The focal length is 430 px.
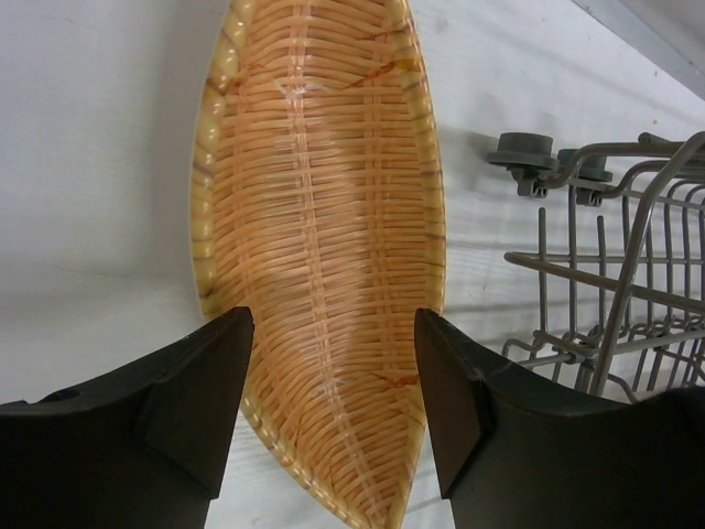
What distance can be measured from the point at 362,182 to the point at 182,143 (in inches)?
2.85

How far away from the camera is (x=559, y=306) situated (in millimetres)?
299

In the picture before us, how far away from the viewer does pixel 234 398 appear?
0.123m

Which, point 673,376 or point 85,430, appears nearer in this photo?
point 85,430

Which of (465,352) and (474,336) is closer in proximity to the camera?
(465,352)

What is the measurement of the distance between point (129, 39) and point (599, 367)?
20.0 cm

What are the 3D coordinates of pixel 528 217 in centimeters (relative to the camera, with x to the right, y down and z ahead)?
(10.8, -3.3, 26.6)

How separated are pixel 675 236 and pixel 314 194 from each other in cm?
29.8

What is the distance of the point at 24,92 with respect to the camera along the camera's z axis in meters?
0.128

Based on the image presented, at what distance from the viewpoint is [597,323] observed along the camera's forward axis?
32.7 cm

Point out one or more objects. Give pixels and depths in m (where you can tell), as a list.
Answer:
- round woven orange-tan plate [320, 209]: 0.179 m
- grey wire dish rack [617, 281]

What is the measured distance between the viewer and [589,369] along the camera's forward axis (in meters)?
0.271

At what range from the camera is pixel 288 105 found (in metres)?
0.157

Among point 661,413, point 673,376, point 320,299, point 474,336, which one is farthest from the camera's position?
point 673,376

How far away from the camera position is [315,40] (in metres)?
0.151

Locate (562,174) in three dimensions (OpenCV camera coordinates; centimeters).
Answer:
(10.0, -4.6, 20.5)

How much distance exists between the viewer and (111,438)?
6.0cm

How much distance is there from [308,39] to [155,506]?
0.474 feet
